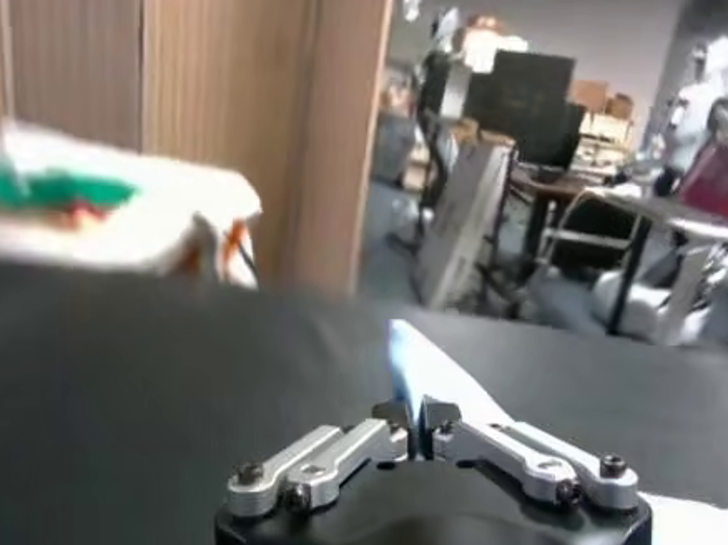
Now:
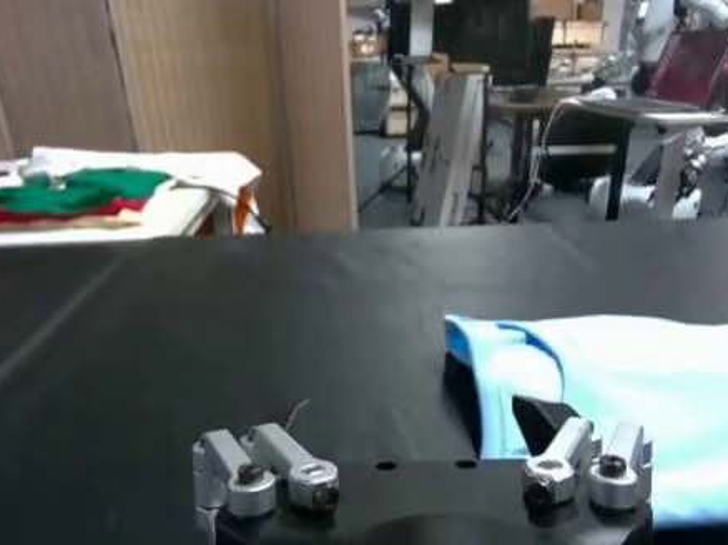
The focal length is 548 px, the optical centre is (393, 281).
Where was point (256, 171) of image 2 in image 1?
[257, 201]
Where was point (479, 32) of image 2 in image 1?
[513, 106]
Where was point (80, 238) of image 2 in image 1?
[24, 245]
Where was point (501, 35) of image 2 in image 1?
[534, 113]
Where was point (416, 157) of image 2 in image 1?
[427, 215]
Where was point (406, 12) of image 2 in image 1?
[443, 74]
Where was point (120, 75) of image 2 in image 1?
[141, 72]
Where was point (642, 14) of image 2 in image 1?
[675, 120]
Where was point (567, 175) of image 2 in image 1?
[575, 260]
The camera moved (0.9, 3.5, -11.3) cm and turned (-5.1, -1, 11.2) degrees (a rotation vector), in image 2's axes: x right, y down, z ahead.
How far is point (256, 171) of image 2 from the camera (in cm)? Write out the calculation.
In image 1: (257, 201)
Lens distortion: small
With the camera's turn undone = (257, 201) rotated by (5.1, 1, -11.2) degrees = (247, 179)
Parallax in x = 247 − 256 = -9 px, too small to triangulate
Depth by eye ≈ 121.8 cm
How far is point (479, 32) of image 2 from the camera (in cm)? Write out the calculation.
In image 1: (513, 106)
Lens distortion: small
With the camera's turn undone = (513, 106) rotated by (5.1, 1, -11.2) degrees = (485, 28)
Parallax in x = 485 − 479 = 6 px, too small to triangulate
Depth by eye ≈ 218.5 cm
